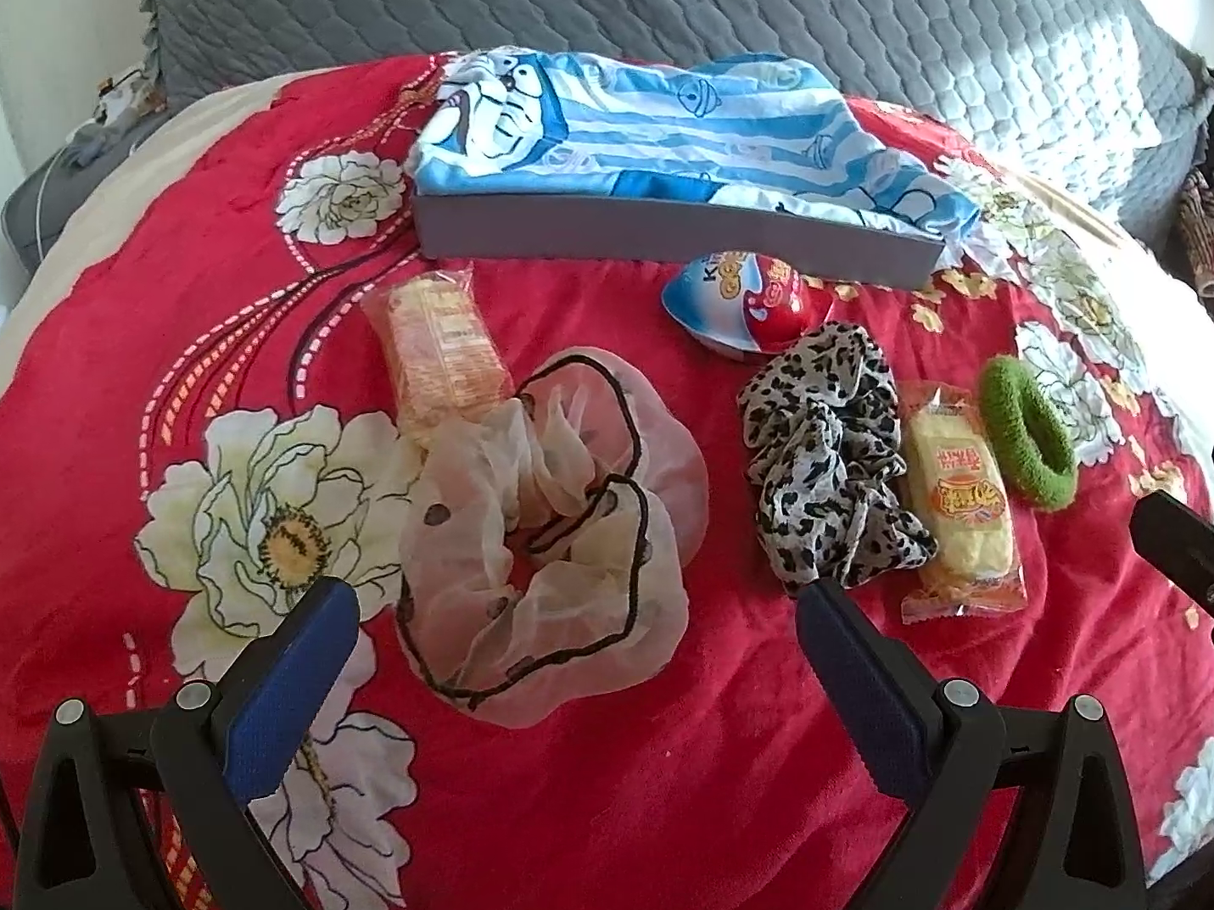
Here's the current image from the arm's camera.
<question>Width of the sheer cream scrunchie seen at 555,527 please. Report lengths in cm. Don't guess: give "absent" if it isn't shown.</question>
<answer>About 8.0 cm.</answer>
